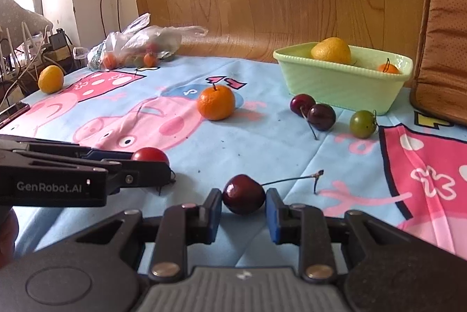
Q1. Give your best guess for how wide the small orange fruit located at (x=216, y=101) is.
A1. The width of the small orange fruit located at (x=216, y=101) is 1.6 inches.

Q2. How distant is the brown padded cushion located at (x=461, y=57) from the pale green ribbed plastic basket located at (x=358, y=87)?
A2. The distance from the pale green ribbed plastic basket located at (x=358, y=87) to the brown padded cushion located at (x=461, y=57) is 9.5 inches.

